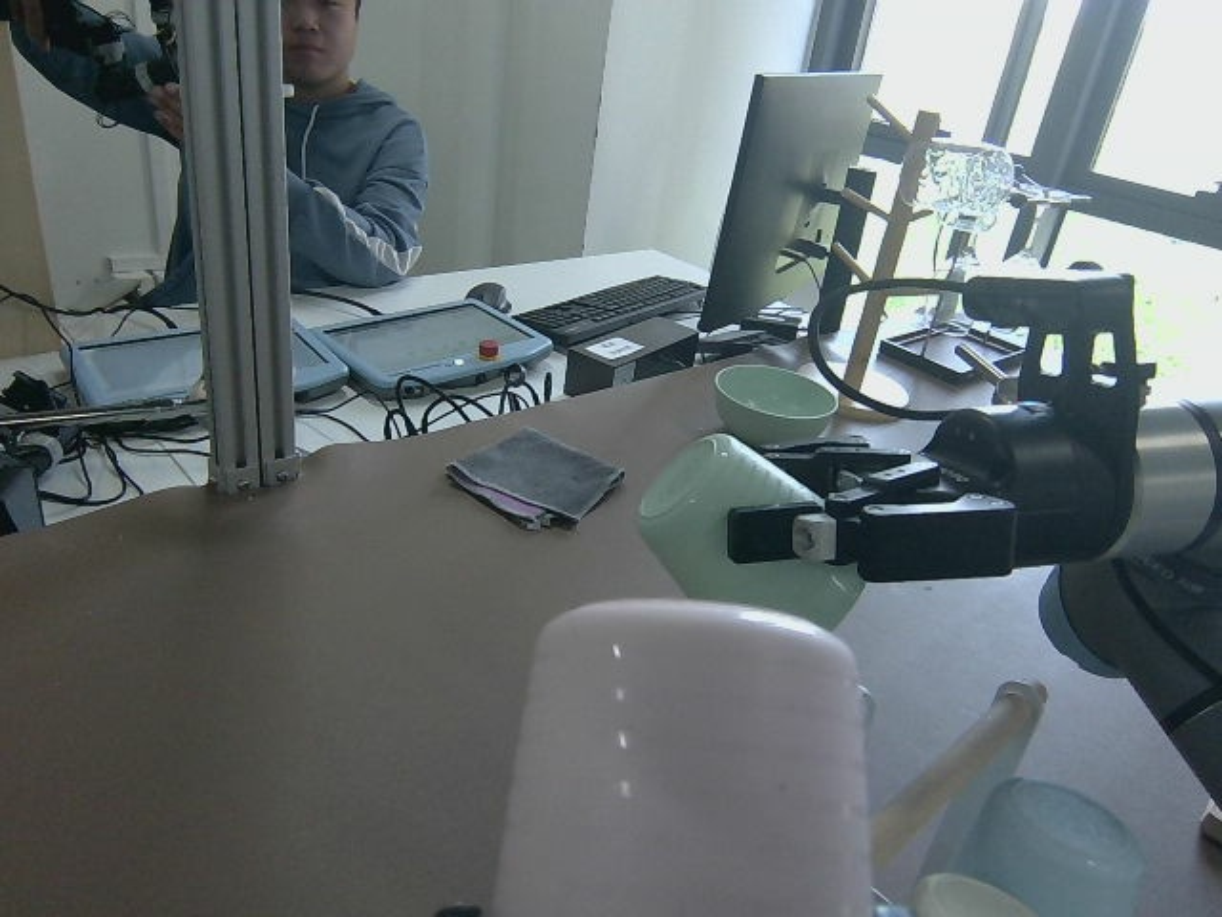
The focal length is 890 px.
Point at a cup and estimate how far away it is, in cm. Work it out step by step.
Pixel: (690, 765)
Edges: (516, 758), (863, 758)
Apparent size = 863 - 516 = 347 px
Physical size ~ 5.4 cm
Depth = focal length * physical size / apparent size = 890 * 5.4 / 347 = 13.9 cm
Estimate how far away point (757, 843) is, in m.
0.124
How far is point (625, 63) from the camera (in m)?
2.407
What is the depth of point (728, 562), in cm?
37.6
